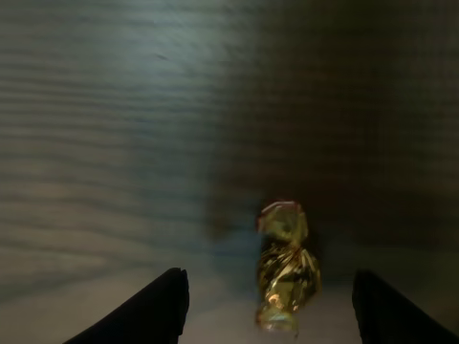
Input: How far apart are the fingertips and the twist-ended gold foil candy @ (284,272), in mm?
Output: 6mm in a straight line.
